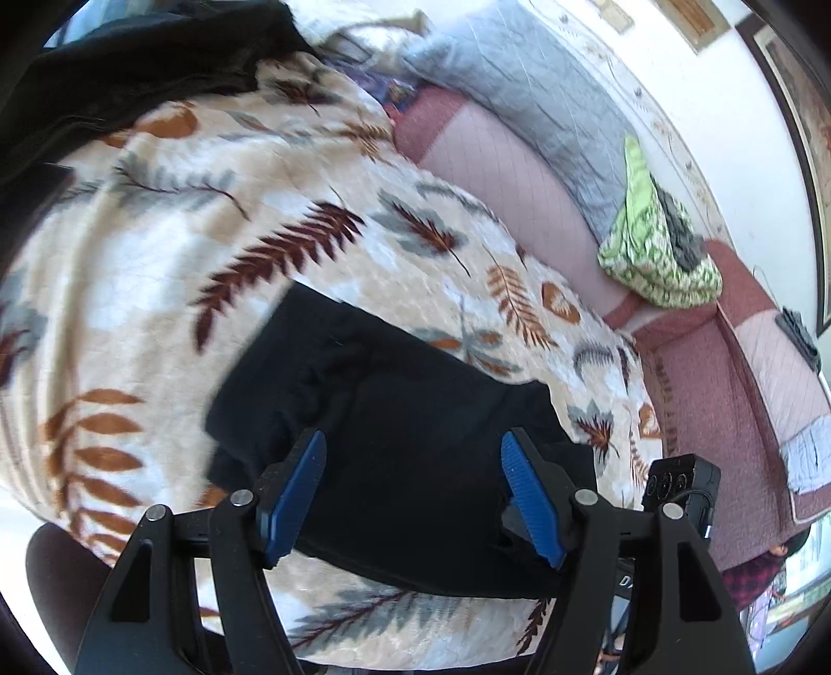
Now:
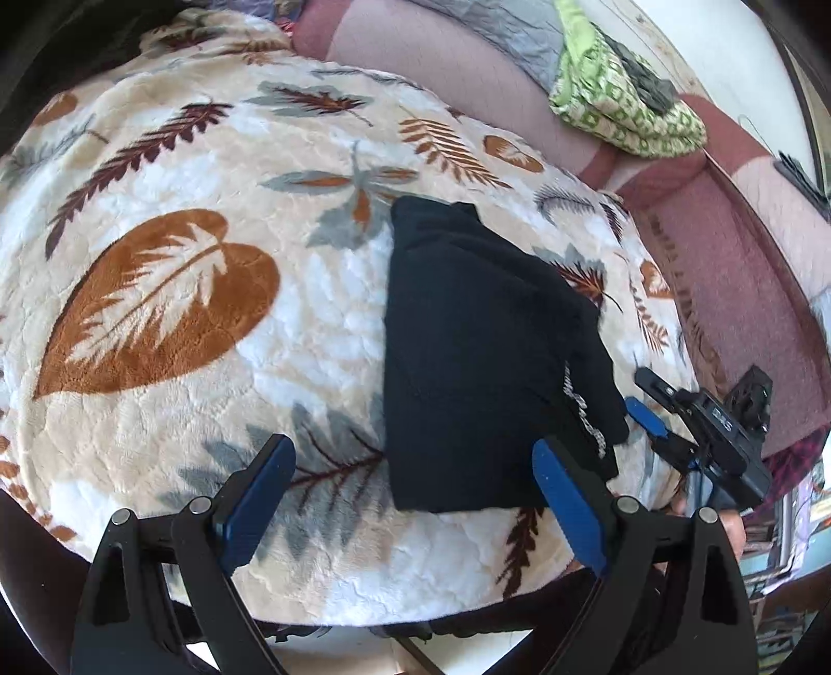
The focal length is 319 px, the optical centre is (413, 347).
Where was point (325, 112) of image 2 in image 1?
[436, 252]
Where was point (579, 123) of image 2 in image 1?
[618, 277]
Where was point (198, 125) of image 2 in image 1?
[336, 237]
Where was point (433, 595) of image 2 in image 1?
[483, 649]
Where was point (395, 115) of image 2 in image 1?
[483, 259]
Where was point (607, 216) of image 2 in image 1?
[621, 362]
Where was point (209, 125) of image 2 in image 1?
[346, 241]
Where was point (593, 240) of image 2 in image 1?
[608, 393]
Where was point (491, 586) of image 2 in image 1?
[513, 647]
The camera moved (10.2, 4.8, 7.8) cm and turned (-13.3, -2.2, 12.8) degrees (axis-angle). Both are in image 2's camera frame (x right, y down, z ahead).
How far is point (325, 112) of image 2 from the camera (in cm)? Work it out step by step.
In image 1: (436, 252)
Lens distortion: too large to triangulate
Estimated depth: about 27.0 cm
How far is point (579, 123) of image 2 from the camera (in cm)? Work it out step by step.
In image 1: (618, 277)
Lens distortion: too large to triangulate
Estimated depth: about 46.1 cm
